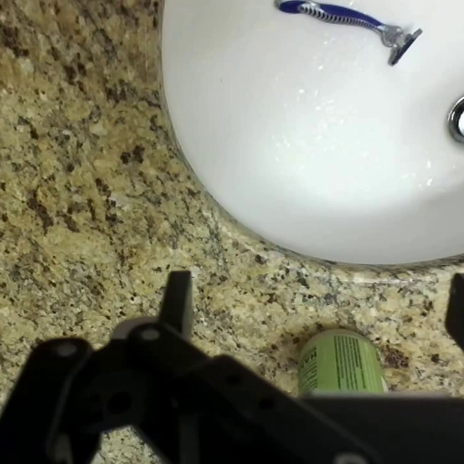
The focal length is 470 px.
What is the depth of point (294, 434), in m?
0.075
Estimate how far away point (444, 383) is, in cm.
39.6
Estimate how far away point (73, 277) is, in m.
0.415
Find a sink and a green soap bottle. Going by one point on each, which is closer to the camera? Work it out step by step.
Sink: at (305, 174), depth ≈ 46.9 cm
Green soap bottle: at (341, 363), depth ≈ 34.1 cm
Depths: 34.1 < 46.9
Answer: green soap bottle
